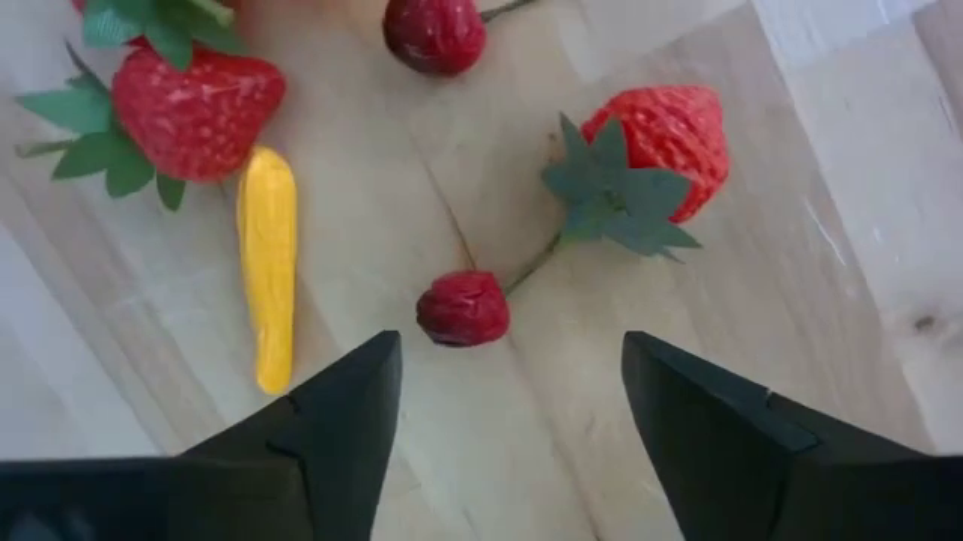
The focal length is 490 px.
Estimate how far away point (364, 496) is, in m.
0.080
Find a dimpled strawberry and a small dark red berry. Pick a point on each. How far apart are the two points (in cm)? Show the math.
Dimpled strawberry: pixel (649, 143), depth ~ 9.5 cm
Small dark red berry: pixel (462, 307), depth ~ 11.6 cm
Offset in the image plane ~ 5.0 cm
Depth offset = 11.6 - 9.5 = 2.1 cm
Total distance = sqrt(offset in the image plane**2 + depth offset**2) = sqrt(5.0**2 + 2.1**2) = 5.4 cm
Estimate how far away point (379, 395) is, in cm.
8.5
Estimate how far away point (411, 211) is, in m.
0.130
